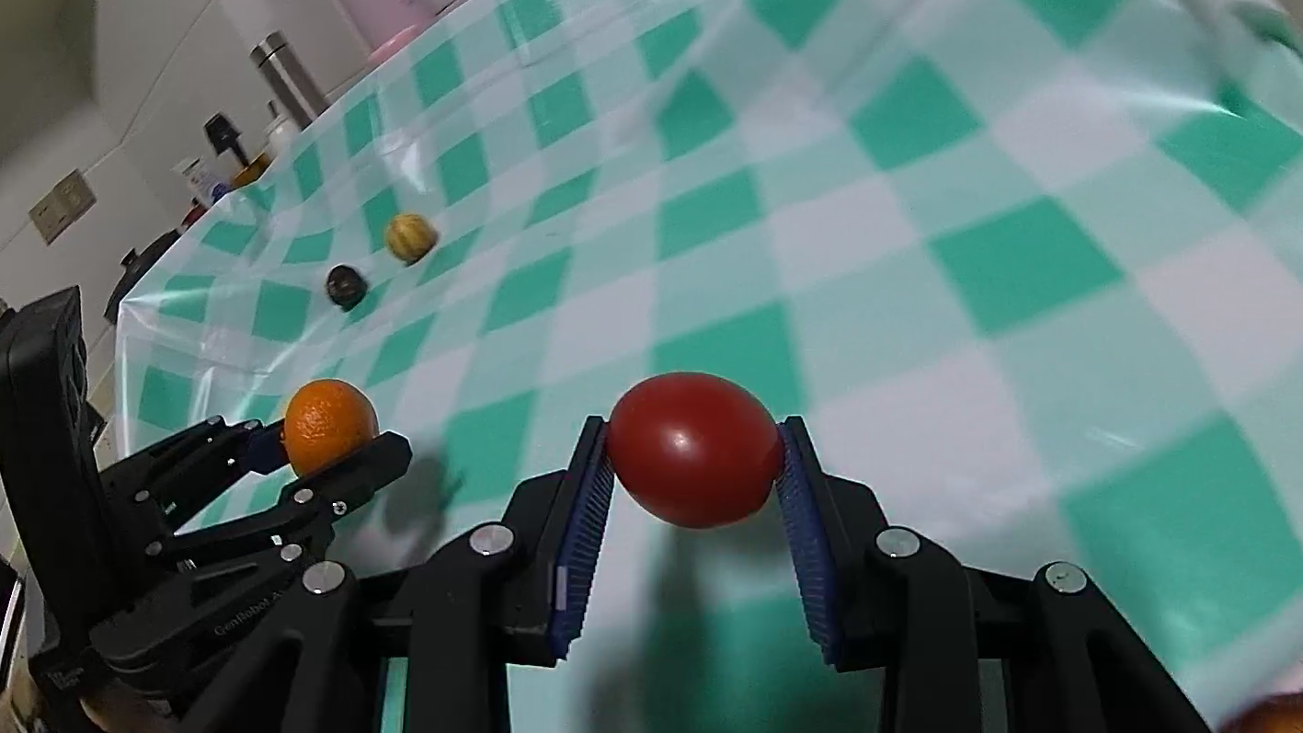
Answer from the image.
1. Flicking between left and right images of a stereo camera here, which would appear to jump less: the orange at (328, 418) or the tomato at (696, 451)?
The orange.
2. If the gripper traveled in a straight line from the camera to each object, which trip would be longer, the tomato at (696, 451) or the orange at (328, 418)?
The orange.
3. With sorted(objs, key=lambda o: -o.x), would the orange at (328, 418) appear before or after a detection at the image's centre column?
After.
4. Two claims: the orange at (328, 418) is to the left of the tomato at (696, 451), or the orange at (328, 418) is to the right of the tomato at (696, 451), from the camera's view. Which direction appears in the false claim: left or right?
Right.
